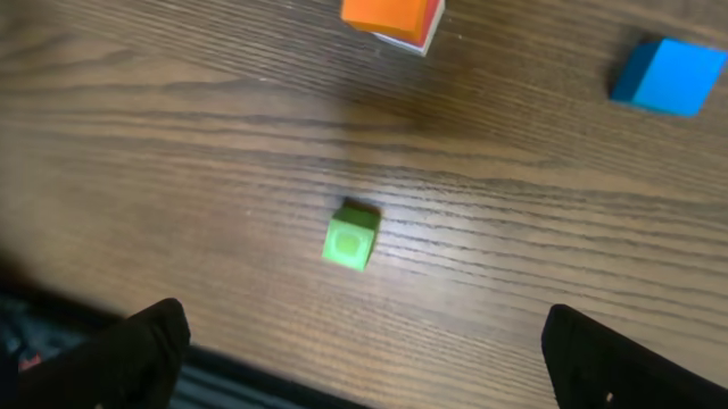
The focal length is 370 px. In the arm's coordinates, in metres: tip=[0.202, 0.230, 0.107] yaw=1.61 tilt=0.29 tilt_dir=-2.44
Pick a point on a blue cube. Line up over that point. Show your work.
Blue cube: at (669, 76)
Spot straight below the gripper: (405, 204)
Gap right in the image ~ 0.110 m
Gap up in the image ~ 0.071 m
Image right, in the arm's axes = (cos(yaw), sin(yaw)) = (cos(1.61), sin(1.61)) = (-0.039, 0.999)
Image up, in the arm's axes = (-sin(yaw), cos(yaw)) = (-0.999, -0.039)
Move = gap right * image right + gap up * image up = 0.110 * (-0.039, 0.999) + 0.071 * (-0.999, -0.039) = (-0.075, 0.107) m
Target = tip + move = (0.202, 0.230) + (-0.075, 0.107) = (0.127, 0.337) m
Distance to move = sqrt((-0.075)**2 + 0.107**2) = 0.131 m
Lined up before the move (within 0.02 m)? 0.131 >= 0.02, so no
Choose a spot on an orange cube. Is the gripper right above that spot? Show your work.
Orange cube: at (393, 21)
Spot straight below the gripper: (405, 204)
Gap right in the image ~ -0.002 m
Gap up in the image ~ 0.084 m
Image right, in the arm's axes = (cos(yaw), sin(yaw)) = (cos(1.61), sin(1.61)) = (-0.039, 0.999)
Image up, in the arm's axes = (-sin(yaw), cos(yaw)) = (-0.999, -0.039)
Move = gap right * image right + gap up * image up = -0.002 * (-0.039, 0.999) + 0.084 * (-0.999, -0.039) = (-0.084, -0.005) m
Target = tip + move = (0.202, 0.230) + (-0.084, -0.005) = (0.118, 0.225) m
Distance to move = sqrt((-0.084)**2 + (-0.005)**2) = 0.084 m
Lined up (within 0.02 m)? 0.084 >= 0.02, so no
